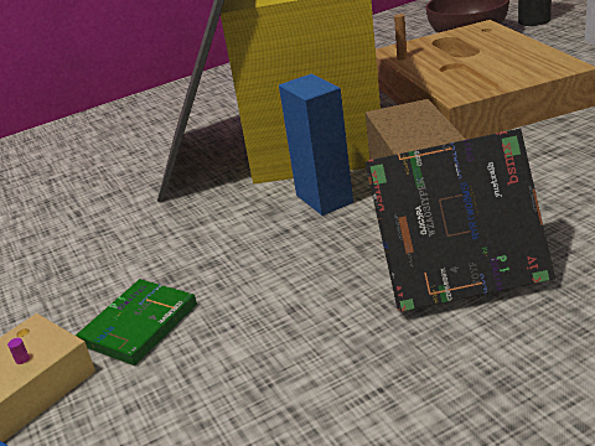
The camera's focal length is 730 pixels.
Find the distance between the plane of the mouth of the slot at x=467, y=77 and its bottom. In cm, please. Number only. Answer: 0.5
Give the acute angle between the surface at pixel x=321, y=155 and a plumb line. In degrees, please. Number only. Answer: 0
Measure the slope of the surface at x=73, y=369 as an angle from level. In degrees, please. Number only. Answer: 90
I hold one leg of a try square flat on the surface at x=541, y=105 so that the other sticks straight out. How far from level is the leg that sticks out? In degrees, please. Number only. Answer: 0
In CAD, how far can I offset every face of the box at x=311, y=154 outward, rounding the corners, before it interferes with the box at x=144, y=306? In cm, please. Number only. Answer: 12.1
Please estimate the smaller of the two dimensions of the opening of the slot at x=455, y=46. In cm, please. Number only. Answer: 2.6
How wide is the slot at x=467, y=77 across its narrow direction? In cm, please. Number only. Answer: 2.3
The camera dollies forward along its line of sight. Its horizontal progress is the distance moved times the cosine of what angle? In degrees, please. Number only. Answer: 32
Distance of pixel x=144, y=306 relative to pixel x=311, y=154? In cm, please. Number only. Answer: 15.5
